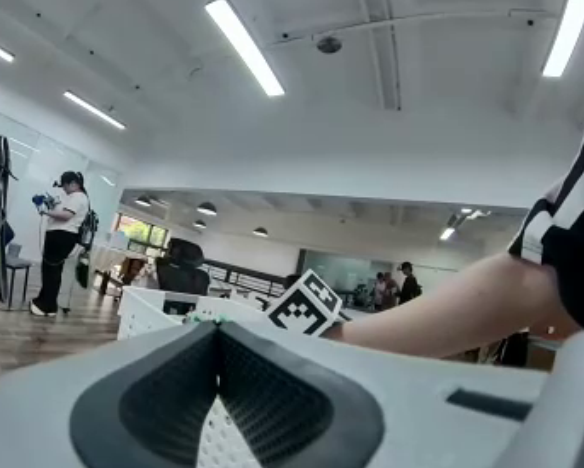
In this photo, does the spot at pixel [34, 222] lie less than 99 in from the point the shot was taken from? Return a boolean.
False
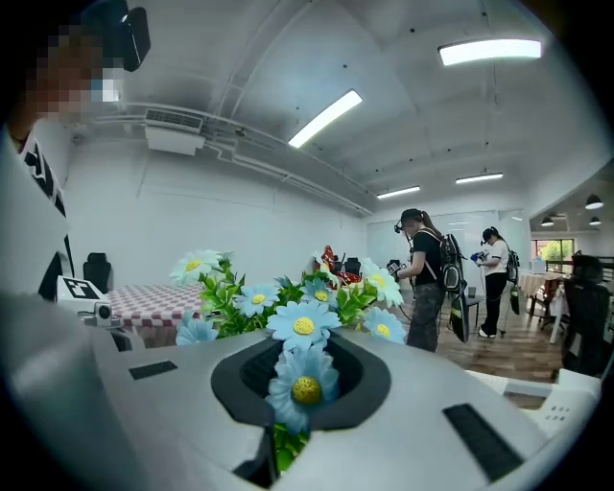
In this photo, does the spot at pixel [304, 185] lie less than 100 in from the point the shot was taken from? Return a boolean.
False
